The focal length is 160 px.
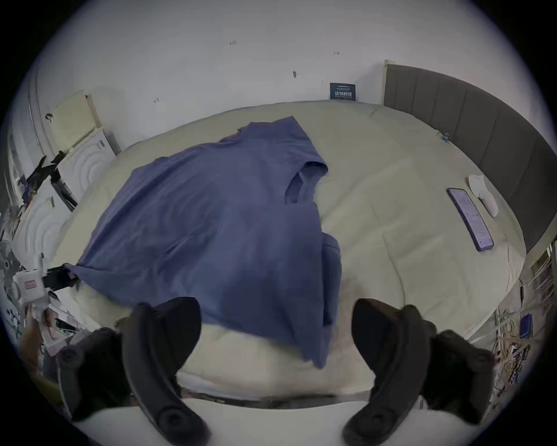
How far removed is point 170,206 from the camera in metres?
0.270

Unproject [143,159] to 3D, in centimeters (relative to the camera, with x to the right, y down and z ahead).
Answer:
(-60.8, -28.6, 54.2)

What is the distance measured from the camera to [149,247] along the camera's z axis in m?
0.236

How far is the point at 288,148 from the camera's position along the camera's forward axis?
1.153ft

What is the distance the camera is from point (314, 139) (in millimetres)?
389

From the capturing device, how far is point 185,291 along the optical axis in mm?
197

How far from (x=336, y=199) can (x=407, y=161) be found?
0.813 ft

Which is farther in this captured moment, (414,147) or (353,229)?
(414,147)

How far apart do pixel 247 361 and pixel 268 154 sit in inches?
14.33

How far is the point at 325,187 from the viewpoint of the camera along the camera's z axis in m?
0.266

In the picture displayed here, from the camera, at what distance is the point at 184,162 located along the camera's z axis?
0.372m

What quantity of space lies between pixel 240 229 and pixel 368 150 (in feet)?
1.124

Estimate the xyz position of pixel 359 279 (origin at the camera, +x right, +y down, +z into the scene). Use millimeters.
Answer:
(95, 65, 172)

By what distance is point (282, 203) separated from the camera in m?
0.249

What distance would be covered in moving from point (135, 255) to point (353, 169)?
0.451 m

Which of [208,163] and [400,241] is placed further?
[208,163]

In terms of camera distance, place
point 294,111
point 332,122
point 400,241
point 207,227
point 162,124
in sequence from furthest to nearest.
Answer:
1. point 162,124
2. point 294,111
3. point 332,122
4. point 207,227
5. point 400,241

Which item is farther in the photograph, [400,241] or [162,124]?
[162,124]

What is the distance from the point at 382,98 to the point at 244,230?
1.242m

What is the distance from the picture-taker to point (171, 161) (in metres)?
0.377

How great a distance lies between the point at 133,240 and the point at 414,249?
1.557 feet

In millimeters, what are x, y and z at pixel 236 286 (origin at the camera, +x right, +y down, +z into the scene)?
(-53, 80, 194)

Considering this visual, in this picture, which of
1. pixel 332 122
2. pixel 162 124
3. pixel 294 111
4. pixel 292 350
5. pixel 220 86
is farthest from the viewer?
pixel 162 124
